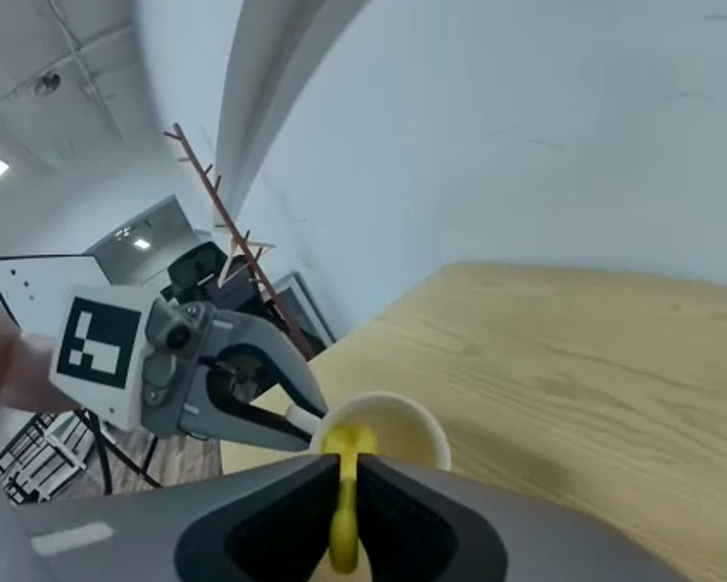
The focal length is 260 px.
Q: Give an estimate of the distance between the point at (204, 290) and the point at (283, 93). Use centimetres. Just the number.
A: 92.2
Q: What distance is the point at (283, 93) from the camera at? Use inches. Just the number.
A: 27.7
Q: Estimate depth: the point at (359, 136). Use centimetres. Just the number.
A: 60.7
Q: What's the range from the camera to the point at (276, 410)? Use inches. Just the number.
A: 14.1
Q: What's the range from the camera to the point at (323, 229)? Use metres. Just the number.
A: 1.038
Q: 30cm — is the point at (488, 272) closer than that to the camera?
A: no
